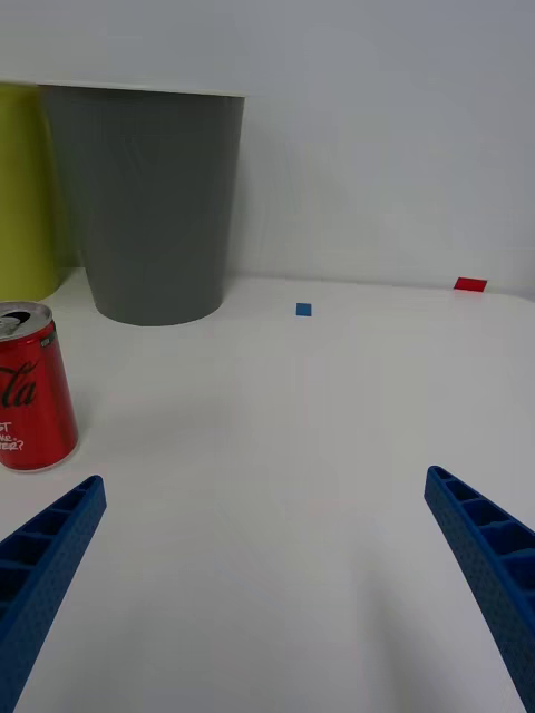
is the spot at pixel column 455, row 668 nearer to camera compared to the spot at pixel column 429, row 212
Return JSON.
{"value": true}
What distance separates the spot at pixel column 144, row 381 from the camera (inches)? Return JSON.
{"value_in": 15.6}
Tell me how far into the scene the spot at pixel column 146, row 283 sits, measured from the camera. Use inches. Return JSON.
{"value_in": 18.3}
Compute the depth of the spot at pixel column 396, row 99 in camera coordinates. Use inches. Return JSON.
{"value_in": 20.3}
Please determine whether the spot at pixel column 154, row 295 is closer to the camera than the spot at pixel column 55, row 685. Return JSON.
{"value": false}
